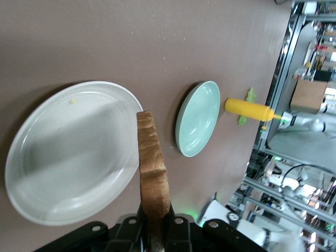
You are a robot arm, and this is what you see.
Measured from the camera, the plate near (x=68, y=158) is 27.7 cm away.
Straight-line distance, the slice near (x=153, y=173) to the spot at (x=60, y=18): 20.6 cm.
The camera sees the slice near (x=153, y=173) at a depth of 12.5 cm.
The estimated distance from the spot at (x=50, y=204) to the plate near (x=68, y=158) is 6.4 cm.
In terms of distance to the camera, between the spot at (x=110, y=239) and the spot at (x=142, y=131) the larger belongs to the spot at (x=142, y=131).
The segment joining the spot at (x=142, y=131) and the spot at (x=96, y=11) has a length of 18.3 cm.
